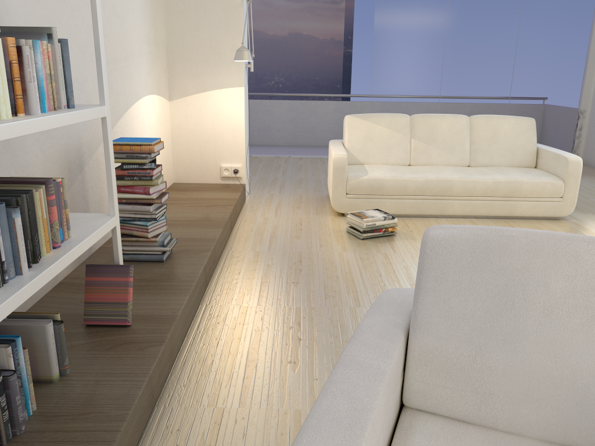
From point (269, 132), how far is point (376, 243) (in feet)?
16.8

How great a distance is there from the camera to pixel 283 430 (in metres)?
1.85

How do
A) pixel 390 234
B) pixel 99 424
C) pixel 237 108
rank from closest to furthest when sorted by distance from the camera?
pixel 99 424
pixel 390 234
pixel 237 108

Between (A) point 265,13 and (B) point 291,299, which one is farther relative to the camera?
(A) point 265,13

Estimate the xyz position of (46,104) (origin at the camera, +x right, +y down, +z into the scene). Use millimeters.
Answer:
(-837, -397, 1720)

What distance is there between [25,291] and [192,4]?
3805mm

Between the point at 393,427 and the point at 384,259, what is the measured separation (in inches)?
89.1

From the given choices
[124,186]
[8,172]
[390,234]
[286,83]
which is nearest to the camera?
[8,172]

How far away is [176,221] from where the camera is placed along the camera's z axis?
379 centimetres

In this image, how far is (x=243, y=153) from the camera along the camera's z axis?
500cm

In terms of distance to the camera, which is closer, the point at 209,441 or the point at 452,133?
the point at 209,441

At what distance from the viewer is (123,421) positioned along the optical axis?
1.64m

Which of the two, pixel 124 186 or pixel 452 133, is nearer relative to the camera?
pixel 124 186

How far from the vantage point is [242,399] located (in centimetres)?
202

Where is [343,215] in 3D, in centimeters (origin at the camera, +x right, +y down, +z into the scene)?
(42, -7, 464)

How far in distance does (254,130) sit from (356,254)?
5381mm

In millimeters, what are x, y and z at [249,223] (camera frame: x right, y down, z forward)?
(-403, 7, 4333)

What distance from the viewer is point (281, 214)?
4.63 m

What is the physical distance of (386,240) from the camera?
3.97 meters

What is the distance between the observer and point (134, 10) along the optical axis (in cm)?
382

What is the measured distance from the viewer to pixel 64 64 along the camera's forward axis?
185 cm

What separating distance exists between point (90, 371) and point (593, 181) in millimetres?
6283

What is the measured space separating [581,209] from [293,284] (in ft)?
11.1
